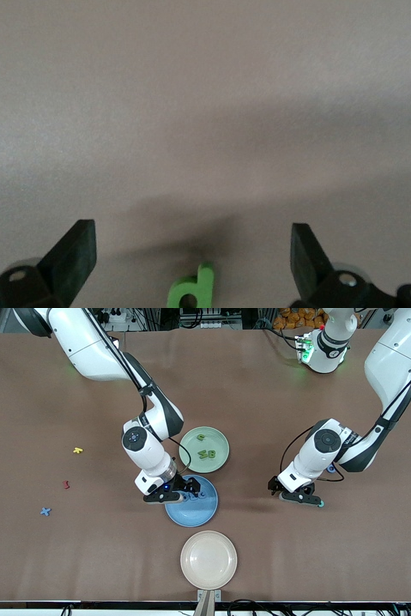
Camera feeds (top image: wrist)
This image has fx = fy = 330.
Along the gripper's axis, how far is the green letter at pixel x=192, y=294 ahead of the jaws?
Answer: Approx. 23 millimeters.
